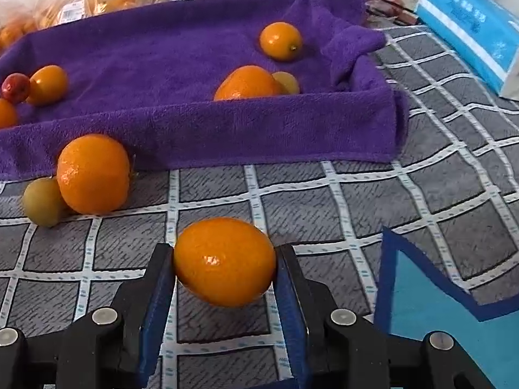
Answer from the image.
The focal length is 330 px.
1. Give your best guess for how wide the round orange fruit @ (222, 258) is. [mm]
roughly 34 mm
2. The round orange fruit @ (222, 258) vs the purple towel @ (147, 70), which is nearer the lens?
the round orange fruit
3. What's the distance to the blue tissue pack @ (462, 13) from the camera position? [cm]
roughly 22.3 cm
